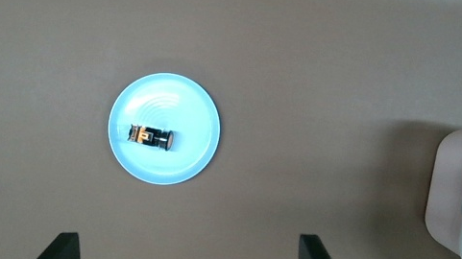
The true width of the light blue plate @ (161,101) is 19 cm.
